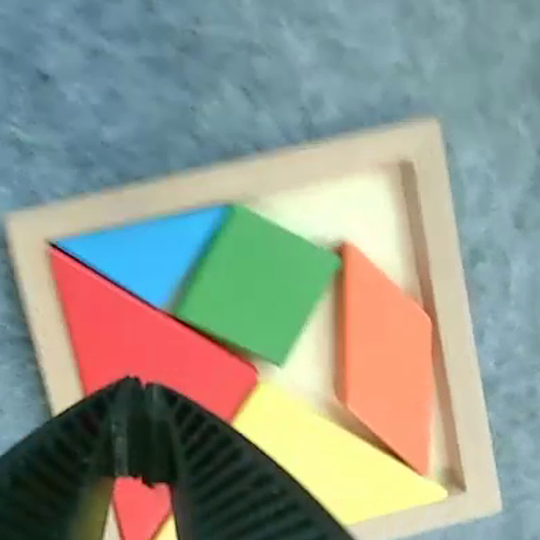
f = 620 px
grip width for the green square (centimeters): 3
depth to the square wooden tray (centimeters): 17
